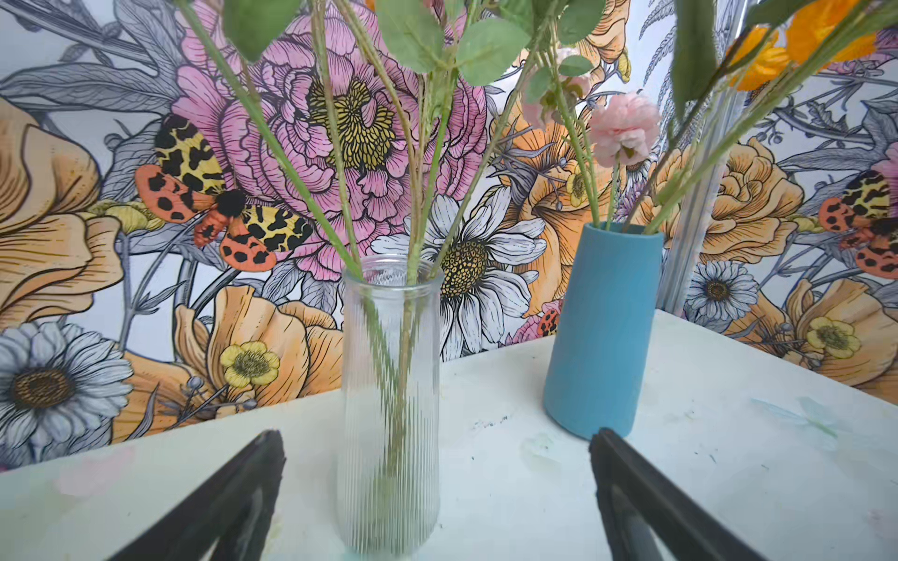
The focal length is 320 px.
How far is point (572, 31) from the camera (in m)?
0.281
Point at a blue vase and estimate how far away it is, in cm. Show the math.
Position in the image: (594, 380)
Opposite edges: (582, 437), (623, 234)
Apparent span = sqrt((623 - 582)^2 + (437 - 234)^2) = 207 px
Physical span ≈ 20.8 cm
Depth = focal length * physical span / apparent span = 320 * 20.8 / 207 = 32.2 cm
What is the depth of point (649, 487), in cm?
7.1
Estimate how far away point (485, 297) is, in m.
0.506
